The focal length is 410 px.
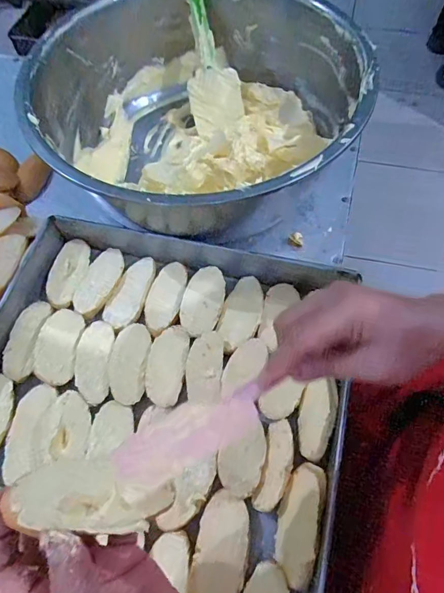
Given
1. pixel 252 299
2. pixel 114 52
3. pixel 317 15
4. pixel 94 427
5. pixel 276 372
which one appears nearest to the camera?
pixel 276 372

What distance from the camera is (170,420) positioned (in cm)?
38.9

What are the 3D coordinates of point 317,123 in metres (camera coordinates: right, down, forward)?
(0.129, -0.234, 0.553)

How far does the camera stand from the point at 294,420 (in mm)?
384

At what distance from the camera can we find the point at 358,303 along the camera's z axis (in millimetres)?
254

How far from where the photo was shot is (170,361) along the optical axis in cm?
41.9

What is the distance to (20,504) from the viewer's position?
21.5cm

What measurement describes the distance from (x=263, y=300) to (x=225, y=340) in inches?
2.58

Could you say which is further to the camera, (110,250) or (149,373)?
(110,250)

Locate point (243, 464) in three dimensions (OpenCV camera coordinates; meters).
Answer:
(0.020, 0.155, 0.373)

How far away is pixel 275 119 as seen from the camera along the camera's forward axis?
52.2 centimetres

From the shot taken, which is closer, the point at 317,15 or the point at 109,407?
the point at 109,407

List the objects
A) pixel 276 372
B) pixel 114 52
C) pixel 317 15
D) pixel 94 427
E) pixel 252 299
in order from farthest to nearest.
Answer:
pixel 114 52, pixel 317 15, pixel 252 299, pixel 94 427, pixel 276 372

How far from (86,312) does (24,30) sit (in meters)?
0.677

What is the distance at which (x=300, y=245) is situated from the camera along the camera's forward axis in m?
0.502

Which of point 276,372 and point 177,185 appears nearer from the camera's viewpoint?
point 276,372

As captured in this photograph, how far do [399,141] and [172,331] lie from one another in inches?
49.04

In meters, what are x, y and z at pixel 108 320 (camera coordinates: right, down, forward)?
(-0.125, 0.027, 0.451)

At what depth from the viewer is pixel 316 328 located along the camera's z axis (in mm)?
258

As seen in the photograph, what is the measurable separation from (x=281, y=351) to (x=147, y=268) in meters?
0.257

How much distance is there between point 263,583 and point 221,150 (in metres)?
0.428

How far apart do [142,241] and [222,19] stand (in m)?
0.360

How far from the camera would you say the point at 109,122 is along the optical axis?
595mm
